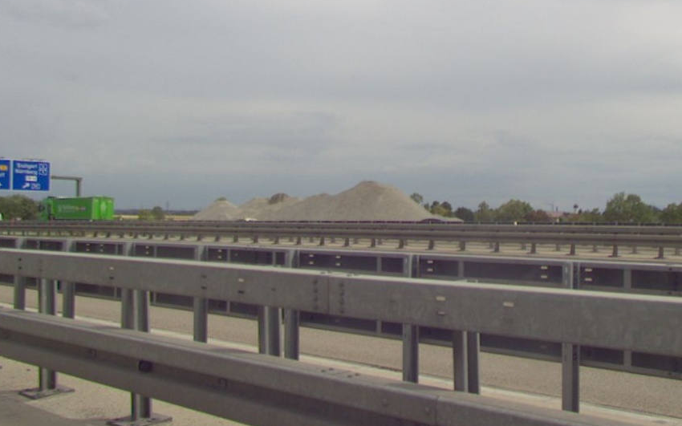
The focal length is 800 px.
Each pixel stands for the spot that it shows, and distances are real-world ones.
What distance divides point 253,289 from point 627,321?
8.04 m

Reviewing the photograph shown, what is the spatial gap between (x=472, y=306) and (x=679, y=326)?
3456 millimetres

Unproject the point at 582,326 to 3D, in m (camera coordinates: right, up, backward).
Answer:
(3.16, -1.45, -10.28)

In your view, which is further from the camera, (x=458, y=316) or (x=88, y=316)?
(x=88, y=316)

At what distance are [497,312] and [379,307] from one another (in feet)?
6.23

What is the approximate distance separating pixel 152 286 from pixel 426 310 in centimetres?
755

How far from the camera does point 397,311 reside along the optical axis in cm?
1219

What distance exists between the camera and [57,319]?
11334 mm

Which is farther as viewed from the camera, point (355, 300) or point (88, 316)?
point (355, 300)

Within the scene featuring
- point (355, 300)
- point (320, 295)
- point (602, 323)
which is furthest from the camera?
point (320, 295)

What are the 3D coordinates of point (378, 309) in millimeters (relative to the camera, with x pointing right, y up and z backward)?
(600, -1479, -12589)

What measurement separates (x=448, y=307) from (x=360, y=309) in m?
1.39

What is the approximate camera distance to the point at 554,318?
11062 millimetres

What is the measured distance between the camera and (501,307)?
12487 mm

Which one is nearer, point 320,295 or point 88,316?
point 88,316

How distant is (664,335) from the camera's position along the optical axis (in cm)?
927

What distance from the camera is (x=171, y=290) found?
54.2 feet

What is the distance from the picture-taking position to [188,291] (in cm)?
1612

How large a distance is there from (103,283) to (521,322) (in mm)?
10904

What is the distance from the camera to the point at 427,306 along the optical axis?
41.7 feet

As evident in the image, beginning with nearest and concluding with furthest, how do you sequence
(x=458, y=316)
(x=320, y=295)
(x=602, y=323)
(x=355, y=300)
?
(x=602, y=323) → (x=458, y=316) → (x=355, y=300) → (x=320, y=295)

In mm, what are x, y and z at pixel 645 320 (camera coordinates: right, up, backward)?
(4149, -1428, -10655)

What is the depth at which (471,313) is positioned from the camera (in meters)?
11.7
